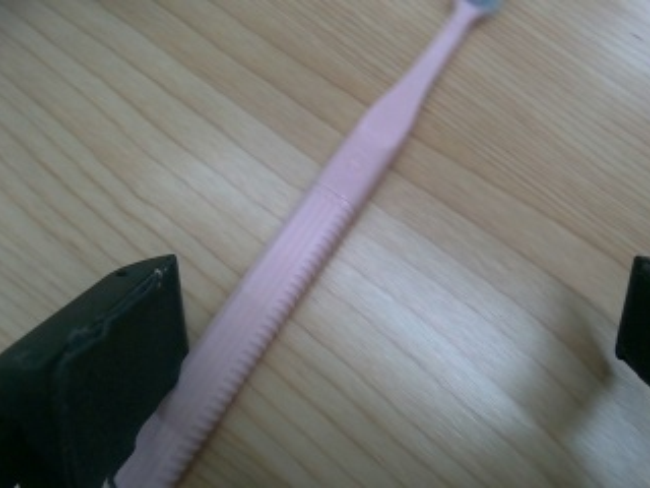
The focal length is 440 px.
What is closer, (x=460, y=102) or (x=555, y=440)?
(x=555, y=440)

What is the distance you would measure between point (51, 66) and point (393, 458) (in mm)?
134

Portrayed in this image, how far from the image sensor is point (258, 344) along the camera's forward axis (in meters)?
0.100

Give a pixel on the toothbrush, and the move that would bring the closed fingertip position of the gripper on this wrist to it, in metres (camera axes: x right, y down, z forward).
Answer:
(297, 253), offset (-0.024, -0.004, -0.005)

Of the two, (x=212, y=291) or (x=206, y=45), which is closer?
(x=212, y=291)

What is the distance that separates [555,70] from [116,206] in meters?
0.125

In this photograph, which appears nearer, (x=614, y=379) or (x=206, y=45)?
(x=614, y=379)

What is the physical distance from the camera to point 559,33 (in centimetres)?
12.6

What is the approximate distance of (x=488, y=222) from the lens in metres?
0.107

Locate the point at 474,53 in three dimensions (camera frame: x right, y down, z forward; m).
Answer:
(0.043, -0.055, 0.125)

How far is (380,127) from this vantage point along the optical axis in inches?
4.62

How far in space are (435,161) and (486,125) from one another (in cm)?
1.9

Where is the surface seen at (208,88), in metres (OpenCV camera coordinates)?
(-0.032, -0.042, 0.123)

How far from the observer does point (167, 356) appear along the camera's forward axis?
8.1 centimetres

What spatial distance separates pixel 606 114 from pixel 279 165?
0.300 feet

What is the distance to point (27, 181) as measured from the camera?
115mm

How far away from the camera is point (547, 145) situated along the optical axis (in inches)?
4.49

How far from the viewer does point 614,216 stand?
107mm
